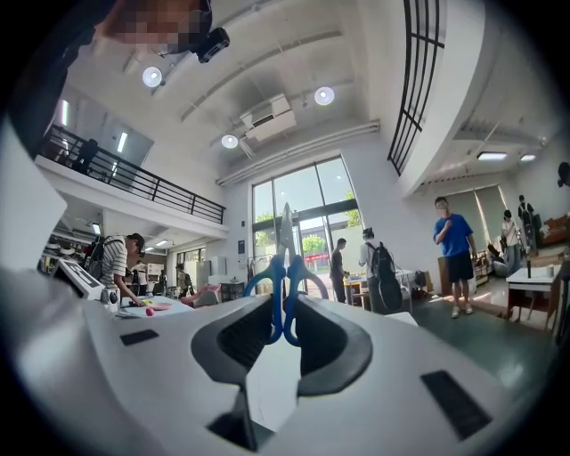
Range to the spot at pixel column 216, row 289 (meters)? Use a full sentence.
From where the picture was taken, the spot at pixel column 216, row 289 is about 2.558 meters away.
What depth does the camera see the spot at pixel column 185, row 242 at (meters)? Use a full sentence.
The camera is separated from the spot at pixel column 185, row 242 by 5.511 meters.
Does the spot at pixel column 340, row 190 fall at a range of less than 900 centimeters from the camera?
Yes.
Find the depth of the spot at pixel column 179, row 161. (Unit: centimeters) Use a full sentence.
The spot at pixel column 179, row 161 has a depth from the camera of 358.7 centimeters.
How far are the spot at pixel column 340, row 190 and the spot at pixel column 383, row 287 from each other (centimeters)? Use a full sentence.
Going straight from the spot at pixel column 340, row 190 to the spot at pixel column 383, row 287 covers 307.3 centimeters.
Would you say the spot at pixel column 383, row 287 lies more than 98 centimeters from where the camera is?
Yes.
